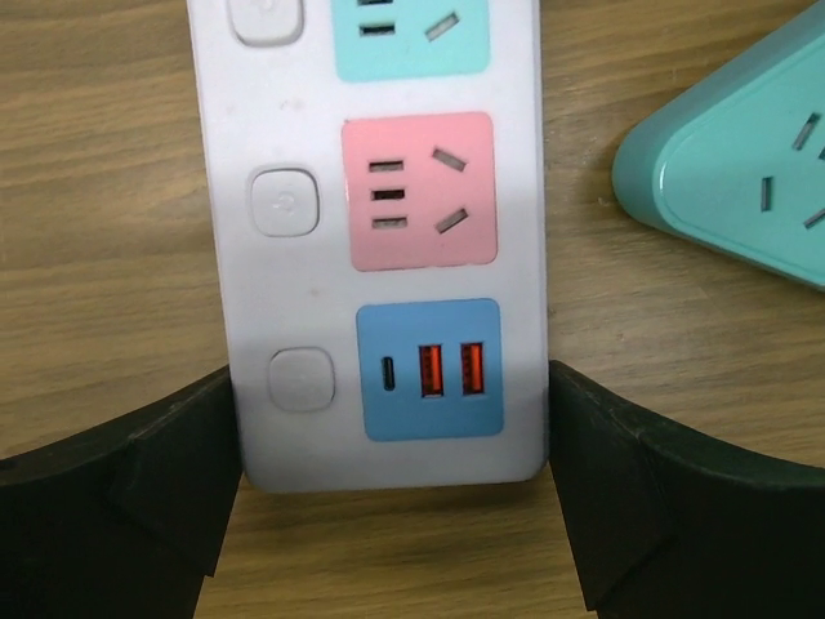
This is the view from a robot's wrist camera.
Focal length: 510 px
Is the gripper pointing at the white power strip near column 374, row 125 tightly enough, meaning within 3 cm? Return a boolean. false
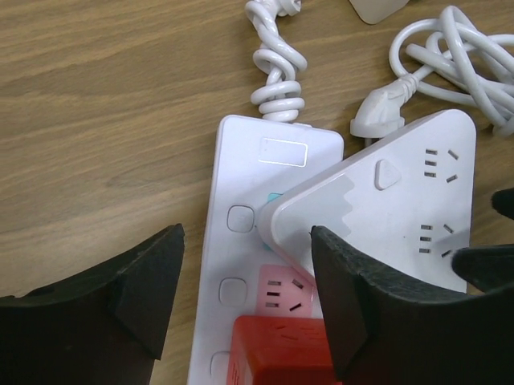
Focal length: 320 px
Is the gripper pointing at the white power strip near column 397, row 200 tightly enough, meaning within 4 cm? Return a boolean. false
